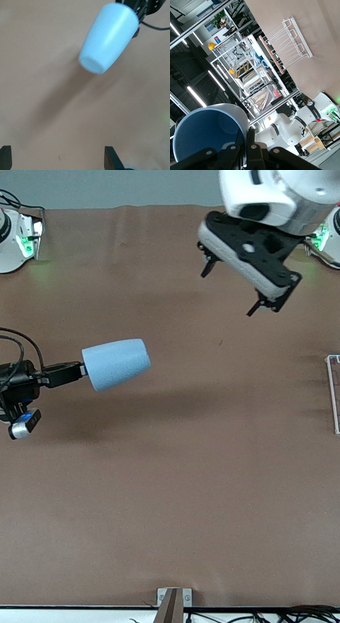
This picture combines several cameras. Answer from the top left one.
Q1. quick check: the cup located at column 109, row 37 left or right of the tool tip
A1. right

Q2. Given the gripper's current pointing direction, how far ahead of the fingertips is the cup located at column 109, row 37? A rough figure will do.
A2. about 7 inches

